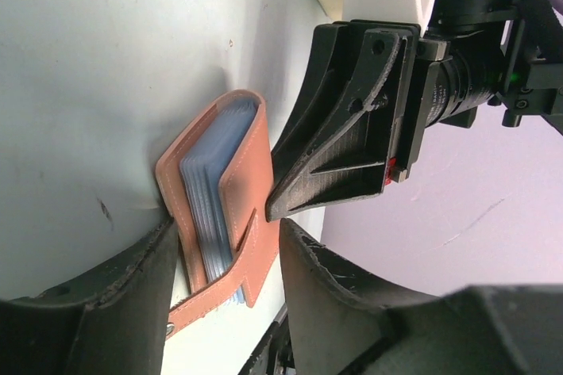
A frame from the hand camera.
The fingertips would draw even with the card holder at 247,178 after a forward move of 1.9 centimetres.
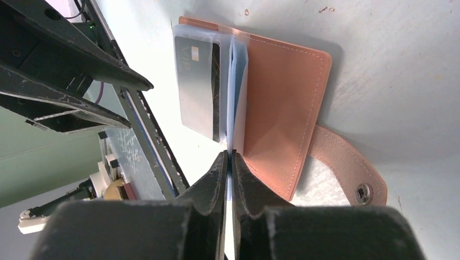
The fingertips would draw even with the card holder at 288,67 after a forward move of 3.5 centimetres.
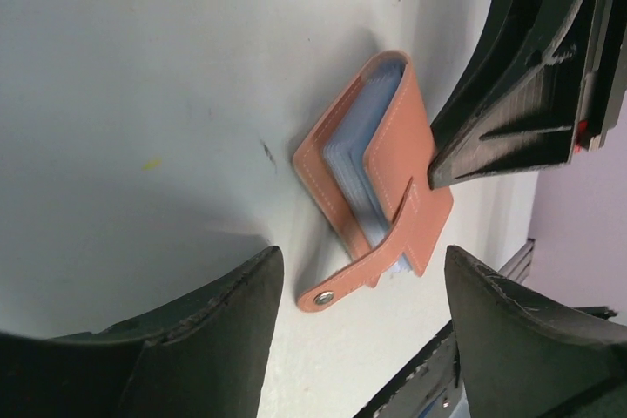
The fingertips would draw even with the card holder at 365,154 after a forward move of 3.0 centimetres.
